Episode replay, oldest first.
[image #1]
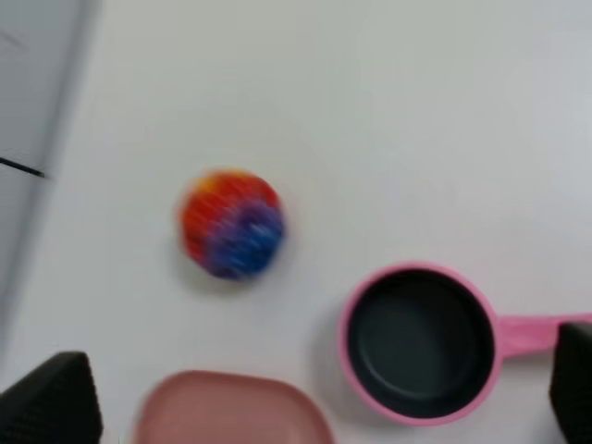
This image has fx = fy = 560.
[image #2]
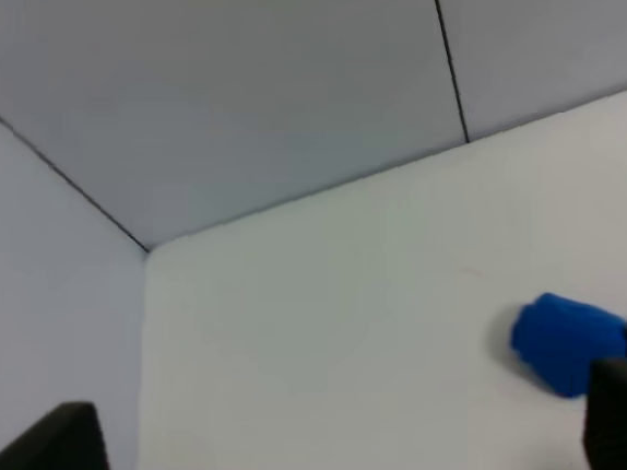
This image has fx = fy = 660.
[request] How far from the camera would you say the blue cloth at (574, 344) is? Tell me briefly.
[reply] Maybe 21.5 inches.
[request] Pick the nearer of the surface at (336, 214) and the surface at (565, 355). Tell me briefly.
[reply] That's the surface at (565, 355).
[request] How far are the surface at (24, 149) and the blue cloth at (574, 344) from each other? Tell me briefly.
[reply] Close to 21.8 inches.
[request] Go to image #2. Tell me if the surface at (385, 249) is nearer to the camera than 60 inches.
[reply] Yes.
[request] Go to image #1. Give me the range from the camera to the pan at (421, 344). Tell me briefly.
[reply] 13.5 inches, roughly.
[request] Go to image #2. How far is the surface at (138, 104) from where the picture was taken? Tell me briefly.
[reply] Roughly 25.8 inches.
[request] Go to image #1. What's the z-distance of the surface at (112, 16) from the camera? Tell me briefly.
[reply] Around 16.8 inches.
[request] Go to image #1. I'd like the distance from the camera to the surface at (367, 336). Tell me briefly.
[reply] Maybe 13.7 inches.
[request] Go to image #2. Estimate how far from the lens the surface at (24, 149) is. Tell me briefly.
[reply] 27.0 inches, roughly.
